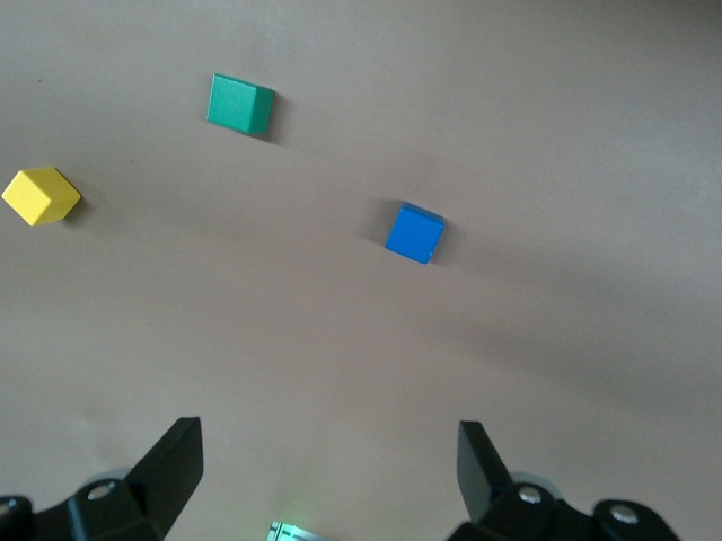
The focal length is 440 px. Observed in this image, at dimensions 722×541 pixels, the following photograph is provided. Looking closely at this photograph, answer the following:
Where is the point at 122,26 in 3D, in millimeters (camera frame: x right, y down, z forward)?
(-274, -279, 490)

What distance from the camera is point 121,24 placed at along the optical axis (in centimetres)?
48.9

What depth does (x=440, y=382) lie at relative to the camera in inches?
22.55

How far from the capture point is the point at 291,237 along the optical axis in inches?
21.28

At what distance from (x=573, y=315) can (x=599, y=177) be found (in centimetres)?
16.2

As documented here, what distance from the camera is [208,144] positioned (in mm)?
519

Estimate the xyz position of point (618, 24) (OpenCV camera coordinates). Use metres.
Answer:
(0.248, -0.242, 0.421)

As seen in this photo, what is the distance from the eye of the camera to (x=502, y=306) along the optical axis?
0.528m

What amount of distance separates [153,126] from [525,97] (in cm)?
42.6

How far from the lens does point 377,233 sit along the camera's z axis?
523mm

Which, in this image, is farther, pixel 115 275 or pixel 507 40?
pixel 115 275

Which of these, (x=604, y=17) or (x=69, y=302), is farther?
(x=69, y=302)

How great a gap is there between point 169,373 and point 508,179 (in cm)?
53.1

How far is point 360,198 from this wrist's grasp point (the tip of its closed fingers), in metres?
0.378

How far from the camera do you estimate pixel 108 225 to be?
1.880ft

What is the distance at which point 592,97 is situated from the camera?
1.457ft

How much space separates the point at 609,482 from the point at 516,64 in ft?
1.789

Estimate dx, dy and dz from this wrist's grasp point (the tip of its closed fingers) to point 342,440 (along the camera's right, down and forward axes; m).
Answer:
(-0.020, 0.182, 0.462)

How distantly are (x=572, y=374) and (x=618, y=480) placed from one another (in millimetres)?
176

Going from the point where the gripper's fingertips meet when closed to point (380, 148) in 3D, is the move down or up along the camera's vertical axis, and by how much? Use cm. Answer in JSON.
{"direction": "up", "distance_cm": 20.0}

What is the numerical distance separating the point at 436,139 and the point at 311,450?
0.466 m

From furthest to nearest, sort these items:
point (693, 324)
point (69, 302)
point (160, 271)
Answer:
point (69, 302), point (160, 271), point (693, 324)

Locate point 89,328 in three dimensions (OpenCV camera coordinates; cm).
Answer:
(-40.0, 8.2, 63.1)

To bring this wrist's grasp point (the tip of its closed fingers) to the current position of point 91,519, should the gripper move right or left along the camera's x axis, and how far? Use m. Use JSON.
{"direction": "left", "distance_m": 0.050}

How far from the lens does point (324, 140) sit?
0.498 m

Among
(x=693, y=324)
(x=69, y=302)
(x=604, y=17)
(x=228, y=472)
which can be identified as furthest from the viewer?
(x=228, y=472)

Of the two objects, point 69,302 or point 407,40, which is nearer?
point 407,40
